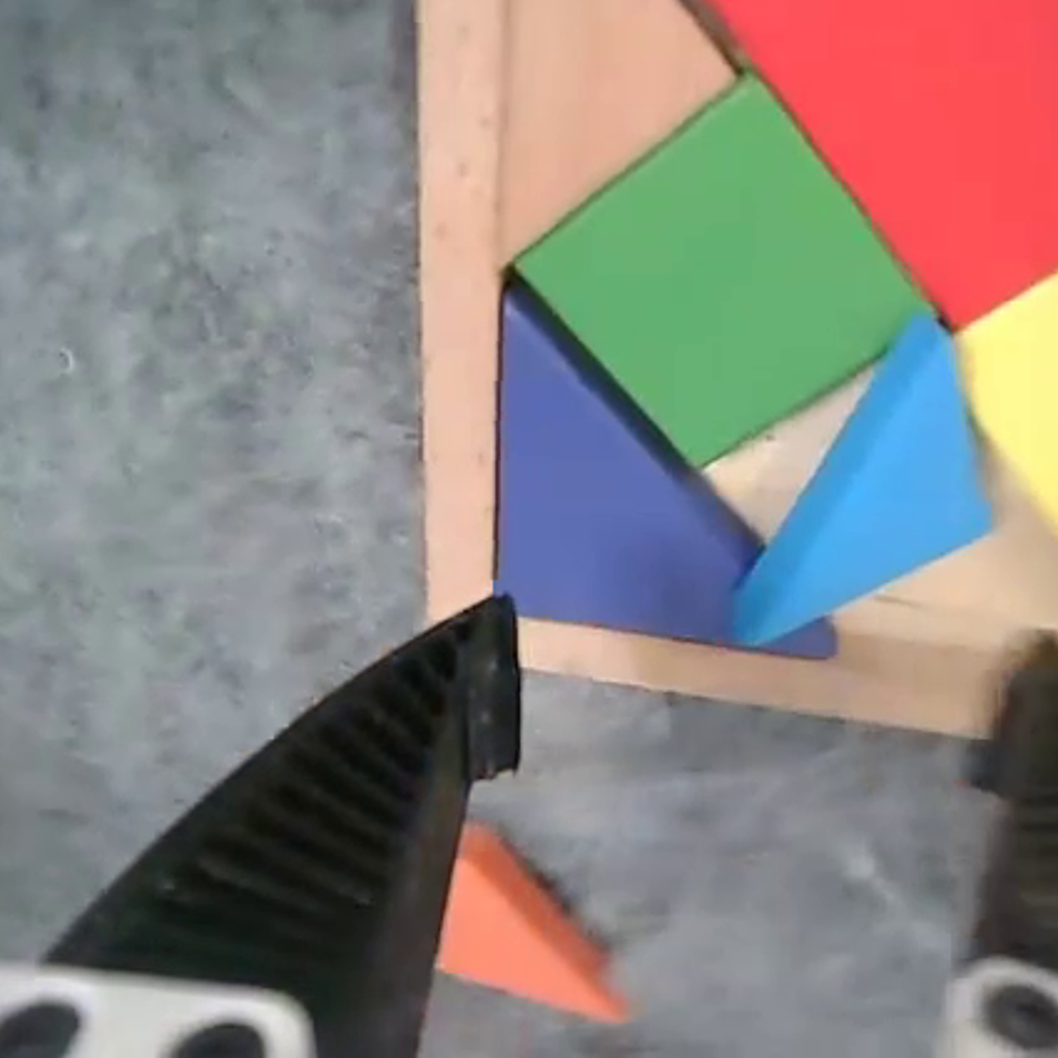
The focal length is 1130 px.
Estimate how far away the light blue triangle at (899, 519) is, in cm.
15.1
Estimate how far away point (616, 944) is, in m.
0.214
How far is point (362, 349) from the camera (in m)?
0.158
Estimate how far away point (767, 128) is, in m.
0.127
